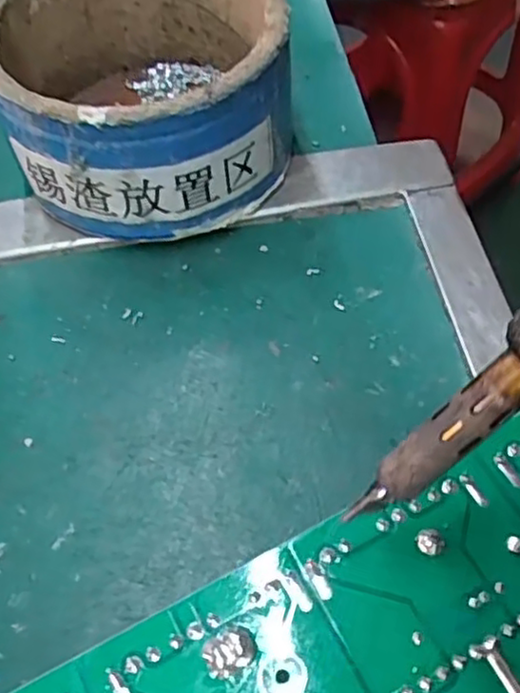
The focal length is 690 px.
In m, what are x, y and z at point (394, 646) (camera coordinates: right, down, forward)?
(0.034, 0.076, 0.168)

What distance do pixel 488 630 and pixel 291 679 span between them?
51 millimetres

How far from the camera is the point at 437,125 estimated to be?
113.8cm

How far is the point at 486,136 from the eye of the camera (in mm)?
1406

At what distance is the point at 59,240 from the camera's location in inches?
12.13

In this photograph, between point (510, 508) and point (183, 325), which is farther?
point (183, 325)

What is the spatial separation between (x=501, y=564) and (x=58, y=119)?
0.674 feet

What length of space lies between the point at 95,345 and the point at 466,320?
5.86 inches

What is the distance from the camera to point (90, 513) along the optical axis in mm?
246

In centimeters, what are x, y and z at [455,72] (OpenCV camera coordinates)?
(28.3, -39.2, 101.5)

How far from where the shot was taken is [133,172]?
26.8 cm

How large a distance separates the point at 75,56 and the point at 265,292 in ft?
0.497

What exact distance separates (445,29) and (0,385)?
86.8cm

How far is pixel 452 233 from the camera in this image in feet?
0.980

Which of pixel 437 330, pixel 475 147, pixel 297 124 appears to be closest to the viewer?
pixel 437 330

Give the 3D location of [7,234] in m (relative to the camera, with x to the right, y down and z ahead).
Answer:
(-0.108, -0.047, 0.310)

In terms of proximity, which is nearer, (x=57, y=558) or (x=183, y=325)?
(x=57, y=558)

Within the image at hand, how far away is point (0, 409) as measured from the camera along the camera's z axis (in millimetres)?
271

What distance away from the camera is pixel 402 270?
29.4cm

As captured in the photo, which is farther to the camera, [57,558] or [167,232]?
[167,232]

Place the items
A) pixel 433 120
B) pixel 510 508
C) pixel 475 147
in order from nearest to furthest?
pixel 510 508, pixel 433 120, pixel 475 147

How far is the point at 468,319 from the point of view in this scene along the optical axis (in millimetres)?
273

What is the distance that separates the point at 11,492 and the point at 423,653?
0.158m
